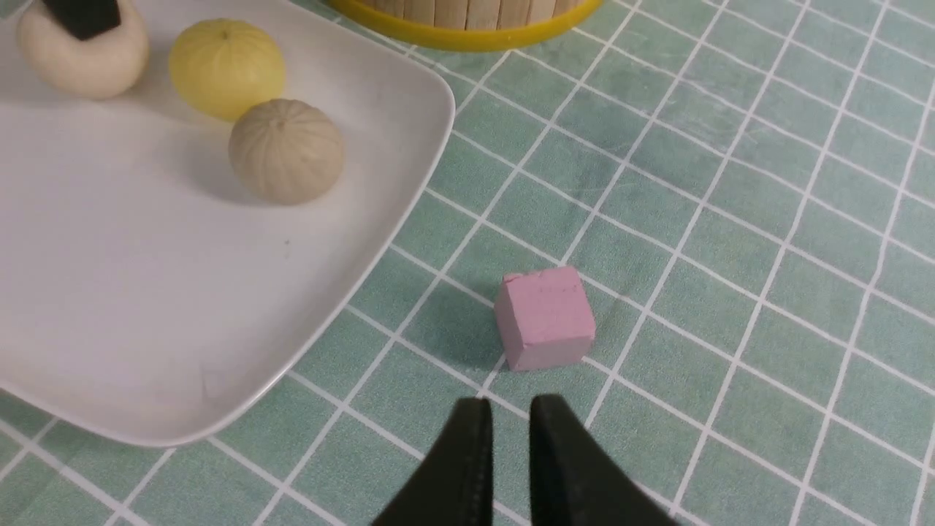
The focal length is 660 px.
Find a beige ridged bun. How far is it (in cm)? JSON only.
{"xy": [286, 150], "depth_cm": 28.4}
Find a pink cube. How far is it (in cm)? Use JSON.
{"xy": [544, 318], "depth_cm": 25.9}
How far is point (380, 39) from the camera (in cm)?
36.7
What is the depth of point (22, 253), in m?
0.285
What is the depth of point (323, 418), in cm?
26.5
